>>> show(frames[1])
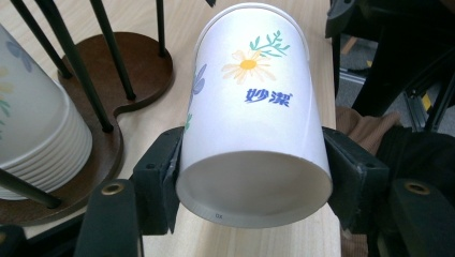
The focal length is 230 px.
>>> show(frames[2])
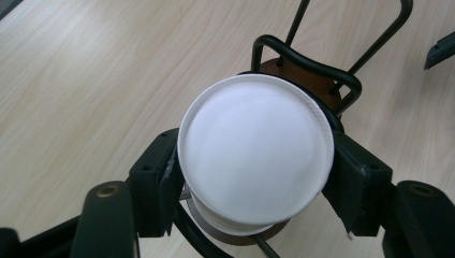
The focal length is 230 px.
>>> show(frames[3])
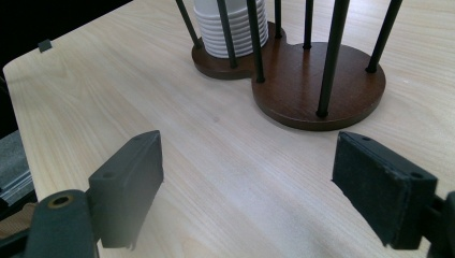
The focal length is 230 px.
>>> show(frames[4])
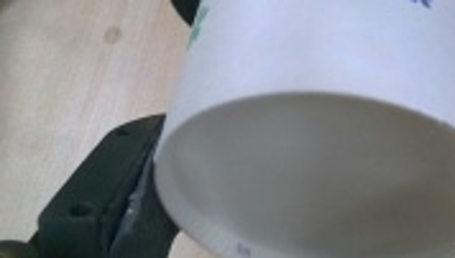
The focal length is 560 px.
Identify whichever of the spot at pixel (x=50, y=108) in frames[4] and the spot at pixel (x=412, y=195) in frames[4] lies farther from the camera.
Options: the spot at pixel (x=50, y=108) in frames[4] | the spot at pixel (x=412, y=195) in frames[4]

the spot at pixel (x=50, y=108) in frames[4]

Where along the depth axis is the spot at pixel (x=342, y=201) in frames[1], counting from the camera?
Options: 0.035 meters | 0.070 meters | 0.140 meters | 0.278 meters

0.070 meters

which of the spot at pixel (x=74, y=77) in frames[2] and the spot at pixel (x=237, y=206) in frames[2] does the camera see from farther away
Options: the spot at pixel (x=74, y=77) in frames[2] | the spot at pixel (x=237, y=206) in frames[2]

the spot at pixel (x=74, y=77) in frames[2]

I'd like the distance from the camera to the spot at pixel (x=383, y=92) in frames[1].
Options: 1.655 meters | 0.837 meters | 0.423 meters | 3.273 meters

0.423 meters

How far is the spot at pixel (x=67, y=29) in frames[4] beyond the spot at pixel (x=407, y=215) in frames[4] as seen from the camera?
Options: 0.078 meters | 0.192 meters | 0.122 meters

0.122 meters

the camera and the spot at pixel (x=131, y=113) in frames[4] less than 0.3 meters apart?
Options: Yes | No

Yes

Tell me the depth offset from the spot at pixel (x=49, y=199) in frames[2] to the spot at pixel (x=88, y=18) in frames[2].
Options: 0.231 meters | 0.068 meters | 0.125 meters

0.068 meters

